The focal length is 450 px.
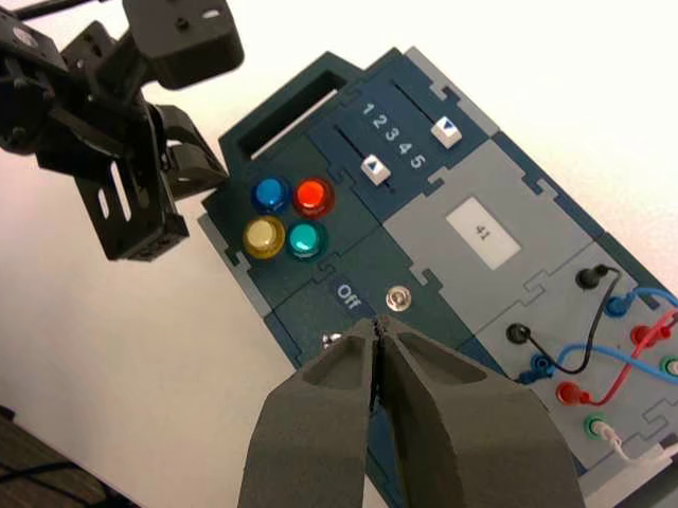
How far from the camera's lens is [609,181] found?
367 millimetres

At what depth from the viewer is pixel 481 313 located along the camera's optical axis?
283 millimetres

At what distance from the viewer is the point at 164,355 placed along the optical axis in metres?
0.433

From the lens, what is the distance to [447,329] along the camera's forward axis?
11.22 inches

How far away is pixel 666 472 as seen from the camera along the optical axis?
12.24 inches

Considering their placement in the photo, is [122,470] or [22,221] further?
[22,221]

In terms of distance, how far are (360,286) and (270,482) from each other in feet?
0.778

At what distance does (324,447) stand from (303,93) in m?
0.336

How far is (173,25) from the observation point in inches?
8.20

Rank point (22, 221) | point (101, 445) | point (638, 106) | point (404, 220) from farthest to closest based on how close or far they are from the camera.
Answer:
1. point (22, 221)
2. point (101, 445)
3. point (638, 106)
4. point (404, 220)

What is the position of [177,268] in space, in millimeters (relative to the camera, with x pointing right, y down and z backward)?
(-160, 14, -450)

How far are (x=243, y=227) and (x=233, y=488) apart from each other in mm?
230

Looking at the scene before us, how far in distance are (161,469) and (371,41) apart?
454mm

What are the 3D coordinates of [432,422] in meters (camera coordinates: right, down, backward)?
(0.017, 0.030, -0.081)

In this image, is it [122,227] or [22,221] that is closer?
[122,227]

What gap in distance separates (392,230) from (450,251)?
0.042 meters

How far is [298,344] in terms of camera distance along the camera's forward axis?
1.006 ft

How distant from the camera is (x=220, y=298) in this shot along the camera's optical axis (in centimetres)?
43.1

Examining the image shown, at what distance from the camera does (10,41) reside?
205 mm

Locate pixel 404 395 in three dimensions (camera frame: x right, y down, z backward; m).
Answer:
(0.015, 0.033, -0.104)

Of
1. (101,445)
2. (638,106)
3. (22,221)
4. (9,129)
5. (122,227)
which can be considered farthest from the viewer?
(22,221)

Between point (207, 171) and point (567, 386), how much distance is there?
269 mm

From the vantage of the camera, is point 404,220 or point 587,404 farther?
point 404,220
